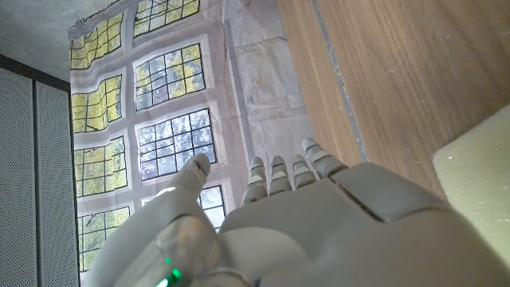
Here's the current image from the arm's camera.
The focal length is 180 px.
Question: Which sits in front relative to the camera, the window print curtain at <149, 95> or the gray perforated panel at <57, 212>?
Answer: The window print curtain.

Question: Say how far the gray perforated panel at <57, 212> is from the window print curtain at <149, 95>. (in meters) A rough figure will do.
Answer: 0.98m.

